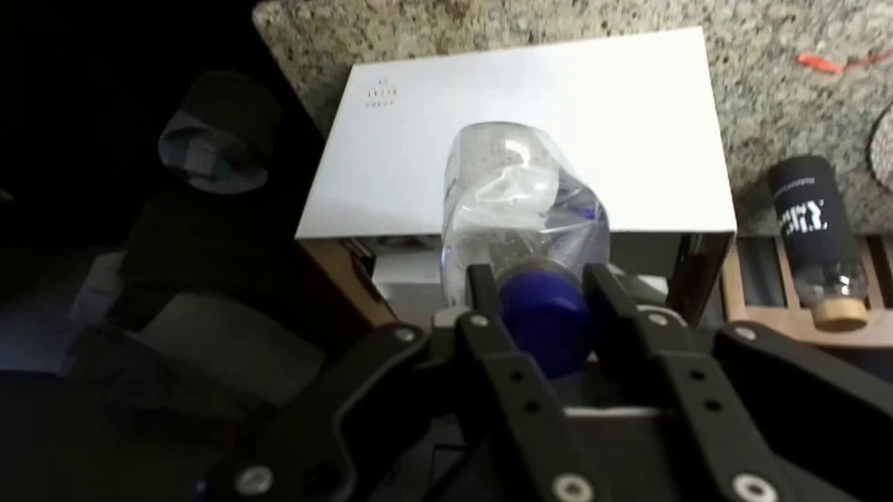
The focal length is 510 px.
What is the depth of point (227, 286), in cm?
203.0
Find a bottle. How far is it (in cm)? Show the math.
Location: (817, 234)
Edges: (799, 157), (843, 331)
Apparent size = √((843 − 799)² + (331 − 157)²) = 179 px
True size ≈ 22.2 cm
Depth = focal length × true size ÷ apparent size = 510 × 22.2 ÷ 179 = 63.3 cm
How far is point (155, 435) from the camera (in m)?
3.210
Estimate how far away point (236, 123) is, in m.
1.789
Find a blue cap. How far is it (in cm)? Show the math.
Location: (547, 318)
Edges: (524, 270), (574, 371)
Apparent size = √((574 − 524)² + (371 − 270)²) = 113 px
True size ≈ 3.5 cm
Depth = focal length × true size ÷ apparent size = 510 × 3.5 ÷ 113 = 15.8 cm
